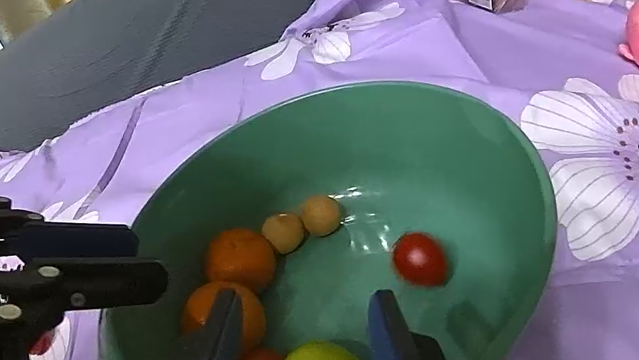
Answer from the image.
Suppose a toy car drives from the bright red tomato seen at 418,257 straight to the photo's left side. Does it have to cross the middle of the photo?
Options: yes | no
yes

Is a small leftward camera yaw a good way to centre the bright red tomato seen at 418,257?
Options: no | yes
no

